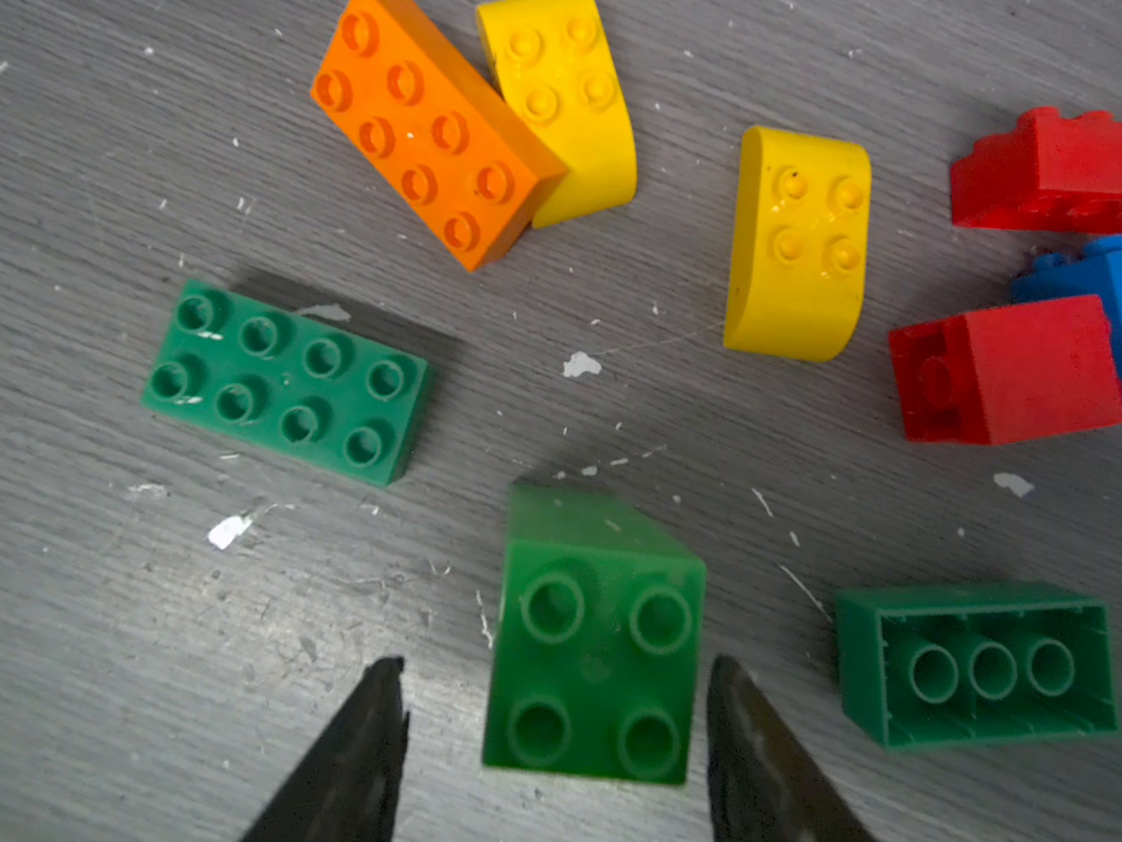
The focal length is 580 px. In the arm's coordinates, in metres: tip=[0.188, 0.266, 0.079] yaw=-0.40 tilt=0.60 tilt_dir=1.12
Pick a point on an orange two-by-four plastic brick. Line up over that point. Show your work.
Orange two-by-four plastic brick: at (401, 92)
Spot straight below the gripper: (568, 684)
Error right in the image ≈ -0.041 m
Error up in the image ≈ 0.116 m
Image right, in the arm's axes = (cos(yaw), sin(yaw)) = (cos(-0.40), sin(-0.40)) = (0.921, -0.389)
Image up, in the arm's axes = (-sin(yaw), cos(yaw)) = (0.389, 0.921)
Move = error right × image right + error up × image up = -0.041 × (0.921, -0.389) + 0.116 × (0.389, 0.921) = (0.007, 0.123) m
New position = tip + move = (0.188, 0.266) + (0.007, 0.123) = (0.195, 0.389) m
Distance to move = √(0.007² + 0.123²) = 0.123 m
Lined up before moving (within 0.02 m)? 0.123 ≥ 0.02, so no
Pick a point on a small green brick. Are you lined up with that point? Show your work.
Small green brick: at (257, 374)
Spot straight below the gripper: (568, 684)
Error right in the image ≈ -0.076 m
Error up in the image ≈ 0.051 m
Image right, in the arm's axes = (cos(yaw), sin(yaw)) = (cos(-0.40), sin(-0.40)) = (0.921, -0.389)
Image up, in the arm's axes = (-sin(yaw), cos(yaw)) = (0.389, 0.921)
Move = error right × image right + error up × image up = -0.076 × (0.921, -0.389) + 0.051 × (0.389, 0.921) = (-0.050, 0.077) m
New position = tip + move = (0.188, 0.266) + (-0.050, 0.077) = (0.138, 0.343) m
Distance to move = √((-0.050)² + 0.077²) = 0.092 m
Lined up (within 0.02 m)? 0.092 ≥ 0.02, so no
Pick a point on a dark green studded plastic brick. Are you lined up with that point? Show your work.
Dark green studded plastic brick: at (962, 662)
Spot straight below the gripper: (568, 684)
Error right in the image ≈ 0.103 m
Error up in the image ≈ -0.015 m (as if seen from straight overhead; perspective puts the point's pixel above the landing spot)
Image right, in the arm's axes = (cos(yaw), sin(yaw)) = (cos(-0.40), sin(-0.40)) = (0.921, -0.389)
Image up, in the arm's axes = (-sin(yaw), cos(yaw)) = (0.389, 0.921)
Move = error right × image right + error up × image up = 0.103 × (0.921, -0.389) + (-0.015) × (0.389, 0.921) = (0.089, -0.054) m
New position = tip + move = (0.188, 0.266) + (0.089, -0.054) = (0.277, 0.212) m
Distance to move = √(0.089² + (-0.054)²) = 0.104 m
Lined up (within 0.02 m)? 0.104 ≥ 0.02, so no
